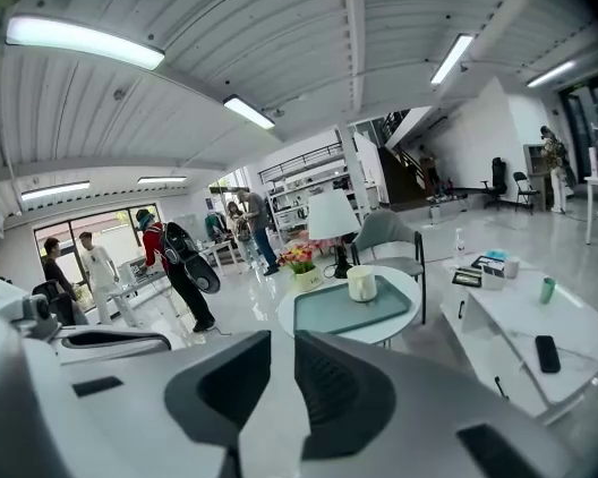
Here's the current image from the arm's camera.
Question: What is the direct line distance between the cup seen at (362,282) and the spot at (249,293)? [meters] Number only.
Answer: 2.22

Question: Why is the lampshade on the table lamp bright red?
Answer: The lampshade isn't red; it is white.

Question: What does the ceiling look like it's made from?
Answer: It appears to be made of corrugated metal panels painted white.

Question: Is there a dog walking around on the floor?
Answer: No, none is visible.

